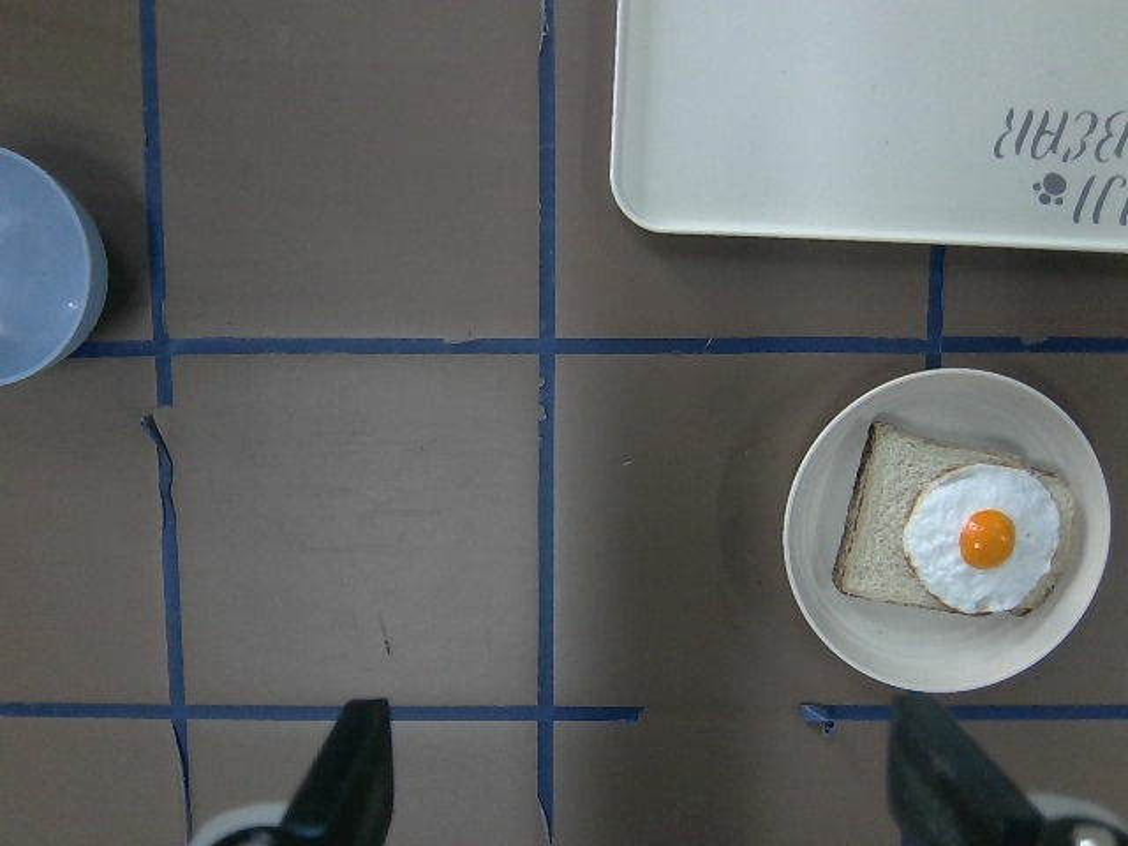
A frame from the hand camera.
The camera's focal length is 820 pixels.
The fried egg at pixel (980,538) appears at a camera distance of 49 cm.
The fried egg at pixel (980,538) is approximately 10 cm in width.
